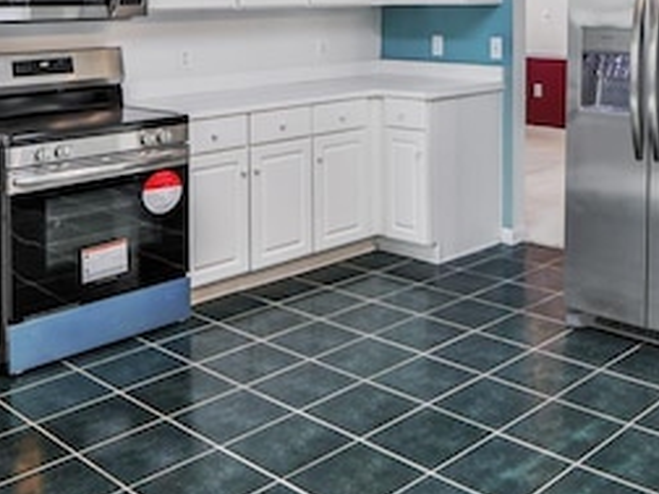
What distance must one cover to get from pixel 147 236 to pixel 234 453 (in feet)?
4.58

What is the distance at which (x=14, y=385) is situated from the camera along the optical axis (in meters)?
4.02

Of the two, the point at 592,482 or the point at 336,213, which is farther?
the point at 336,213

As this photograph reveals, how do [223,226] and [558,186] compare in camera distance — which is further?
[558,186]

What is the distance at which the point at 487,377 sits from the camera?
385 cm

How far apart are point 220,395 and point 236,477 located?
2.22 ft

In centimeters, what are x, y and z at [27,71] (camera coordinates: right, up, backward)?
(-125, 74, -454)

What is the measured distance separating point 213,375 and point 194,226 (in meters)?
0.94

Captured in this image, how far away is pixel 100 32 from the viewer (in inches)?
196

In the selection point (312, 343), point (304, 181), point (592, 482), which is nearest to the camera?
point (592, 482)

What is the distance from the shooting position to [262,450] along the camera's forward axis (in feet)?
10.9

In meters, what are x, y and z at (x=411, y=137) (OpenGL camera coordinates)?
(0.44, 0.58, -5.36)

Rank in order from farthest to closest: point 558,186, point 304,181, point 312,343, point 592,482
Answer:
point 558,186 → point 304,181 → point 312,343 → point 592,482

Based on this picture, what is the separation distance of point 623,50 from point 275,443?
2.06 metres

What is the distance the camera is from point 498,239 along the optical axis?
19.2 ft

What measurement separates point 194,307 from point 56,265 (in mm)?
877

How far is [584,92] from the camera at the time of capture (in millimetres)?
4156

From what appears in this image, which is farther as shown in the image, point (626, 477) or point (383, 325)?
point (383, 325)

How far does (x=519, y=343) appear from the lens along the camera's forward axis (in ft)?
13.8

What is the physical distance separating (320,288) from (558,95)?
229 inches

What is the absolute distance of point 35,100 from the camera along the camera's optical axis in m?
4.60

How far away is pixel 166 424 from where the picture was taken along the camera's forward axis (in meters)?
3.58

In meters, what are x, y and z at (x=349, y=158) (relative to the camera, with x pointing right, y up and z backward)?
(0.11, 0.47, -5.38)
